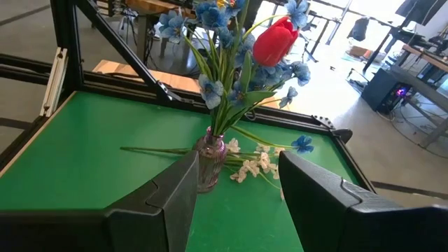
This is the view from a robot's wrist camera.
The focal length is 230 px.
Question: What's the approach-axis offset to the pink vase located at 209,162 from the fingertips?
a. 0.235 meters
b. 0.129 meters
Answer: a. 0.235 meters

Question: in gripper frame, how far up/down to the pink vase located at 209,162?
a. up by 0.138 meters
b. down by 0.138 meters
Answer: b. down by 0.138 meters

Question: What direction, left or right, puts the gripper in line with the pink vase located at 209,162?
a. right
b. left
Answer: b. left

